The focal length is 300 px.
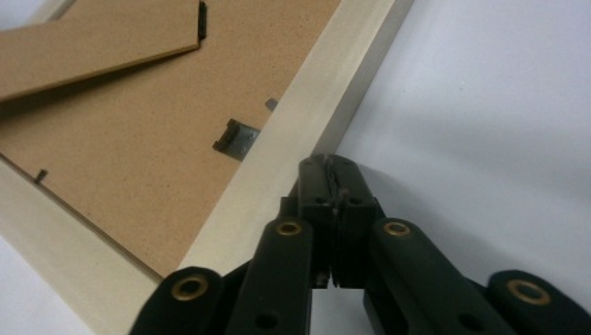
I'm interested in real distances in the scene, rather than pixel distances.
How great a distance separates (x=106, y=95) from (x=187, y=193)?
0.324 ft

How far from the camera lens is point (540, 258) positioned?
88 millimetres

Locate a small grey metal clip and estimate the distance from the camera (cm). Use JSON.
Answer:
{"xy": [237, 138], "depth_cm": 12.8}

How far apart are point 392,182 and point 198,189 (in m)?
0.08

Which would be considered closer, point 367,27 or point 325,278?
point 325,278

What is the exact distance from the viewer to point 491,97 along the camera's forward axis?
0.373 ft

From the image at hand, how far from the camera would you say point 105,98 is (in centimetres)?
17.6

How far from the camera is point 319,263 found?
79mm

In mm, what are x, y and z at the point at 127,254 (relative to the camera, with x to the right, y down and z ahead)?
(-63, 33, 113)

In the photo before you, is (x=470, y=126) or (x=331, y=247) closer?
(x=331, y=247)

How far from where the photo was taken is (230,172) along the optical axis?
4.82 inches

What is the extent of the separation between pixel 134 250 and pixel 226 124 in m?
0.06

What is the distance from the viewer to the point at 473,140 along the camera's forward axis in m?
0.11

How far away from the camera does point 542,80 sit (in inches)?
4.35

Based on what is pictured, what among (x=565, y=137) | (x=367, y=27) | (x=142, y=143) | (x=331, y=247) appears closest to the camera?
(x=331, y=247)

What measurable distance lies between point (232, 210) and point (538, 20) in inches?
5.57

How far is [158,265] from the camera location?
0.11 metres

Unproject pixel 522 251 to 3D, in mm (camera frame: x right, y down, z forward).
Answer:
(68, 26, 90)
